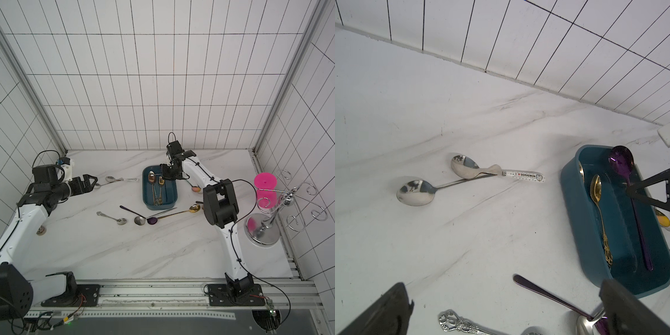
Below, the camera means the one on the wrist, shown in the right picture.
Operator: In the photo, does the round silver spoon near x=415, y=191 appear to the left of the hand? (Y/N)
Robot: Y
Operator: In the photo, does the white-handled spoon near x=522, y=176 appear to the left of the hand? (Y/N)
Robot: N
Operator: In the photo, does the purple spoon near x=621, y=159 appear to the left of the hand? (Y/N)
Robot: N
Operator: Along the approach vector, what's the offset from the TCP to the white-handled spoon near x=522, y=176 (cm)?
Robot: approx. 25.8 cm
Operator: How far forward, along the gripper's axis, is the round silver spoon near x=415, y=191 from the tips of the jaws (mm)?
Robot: approx. 169 mm
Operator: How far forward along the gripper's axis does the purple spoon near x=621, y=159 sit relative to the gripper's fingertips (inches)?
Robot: approx. 11.0 in
